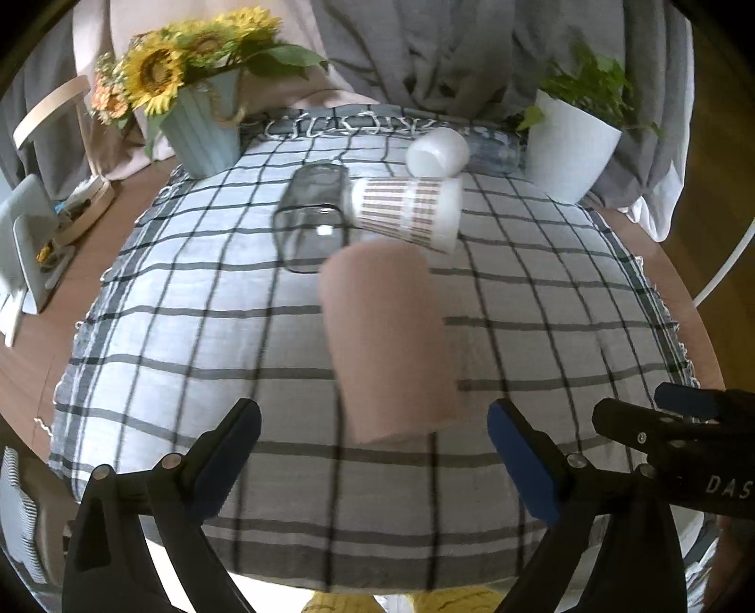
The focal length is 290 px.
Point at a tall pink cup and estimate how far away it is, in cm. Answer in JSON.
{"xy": [389, 340], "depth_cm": 14.9}
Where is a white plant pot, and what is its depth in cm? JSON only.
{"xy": [569, 142], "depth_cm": 27.1}
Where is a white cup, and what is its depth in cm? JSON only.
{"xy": [437, 150], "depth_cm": 29.6}
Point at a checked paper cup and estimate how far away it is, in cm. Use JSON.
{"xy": [406, 211], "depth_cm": 23.1}
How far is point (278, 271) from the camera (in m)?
0.25
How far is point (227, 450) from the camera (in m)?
0.08
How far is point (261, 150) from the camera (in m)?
0.40
